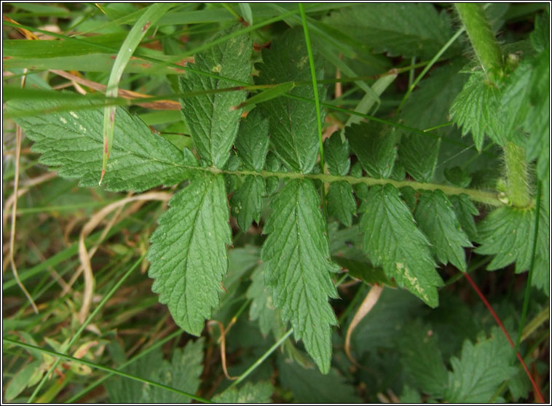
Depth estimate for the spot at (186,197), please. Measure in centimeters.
About 17.4 cm

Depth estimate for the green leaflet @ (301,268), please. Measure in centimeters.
About 17.2 cm

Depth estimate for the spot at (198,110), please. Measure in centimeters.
About 17.5 cm

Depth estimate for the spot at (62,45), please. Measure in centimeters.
About 18.9 cm

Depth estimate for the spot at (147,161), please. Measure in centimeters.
About 17.6 cm

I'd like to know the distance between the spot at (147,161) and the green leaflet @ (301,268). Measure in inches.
About 1.9 in

